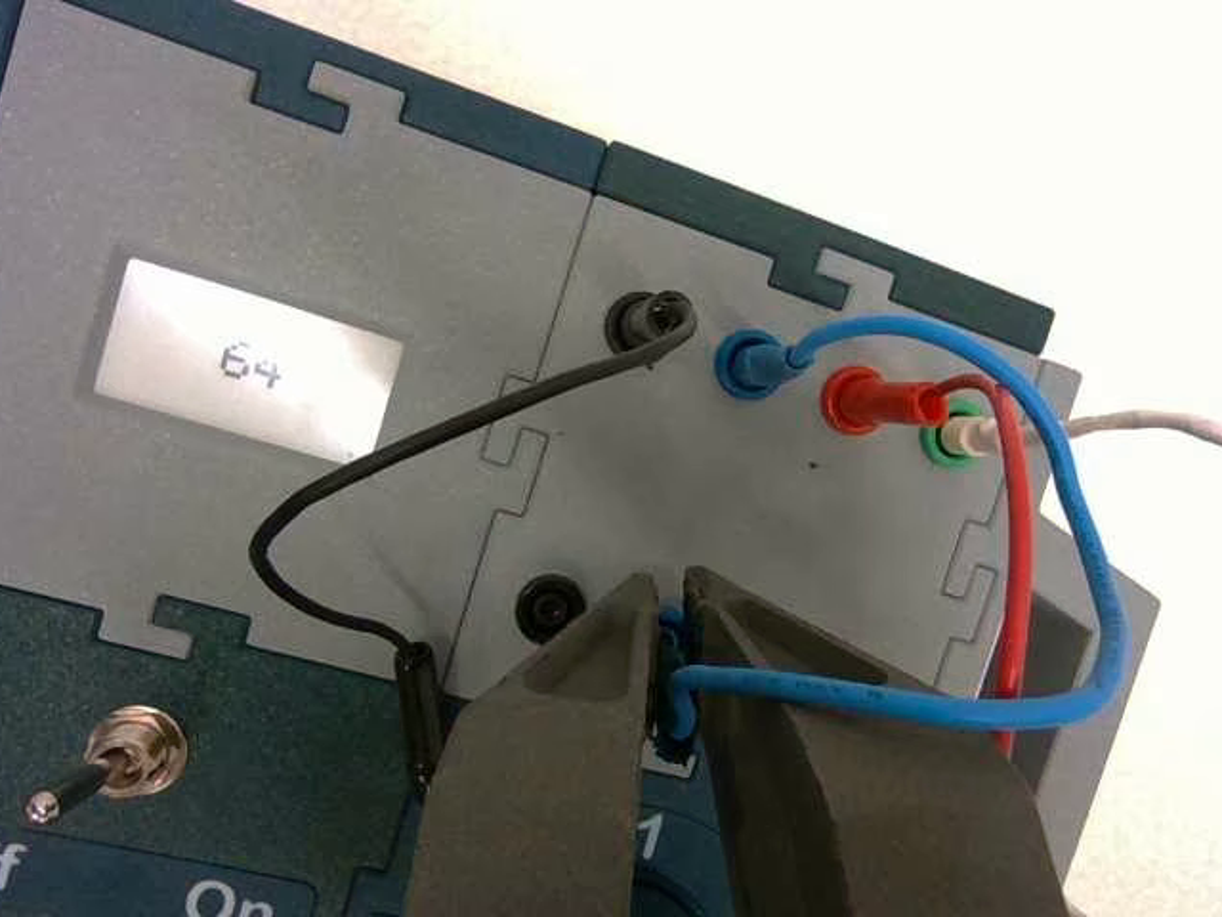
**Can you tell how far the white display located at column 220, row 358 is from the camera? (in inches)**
6

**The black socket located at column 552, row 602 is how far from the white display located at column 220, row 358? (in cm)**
8

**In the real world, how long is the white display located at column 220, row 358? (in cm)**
5

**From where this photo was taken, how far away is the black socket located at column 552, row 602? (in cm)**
16

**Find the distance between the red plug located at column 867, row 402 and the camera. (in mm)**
154

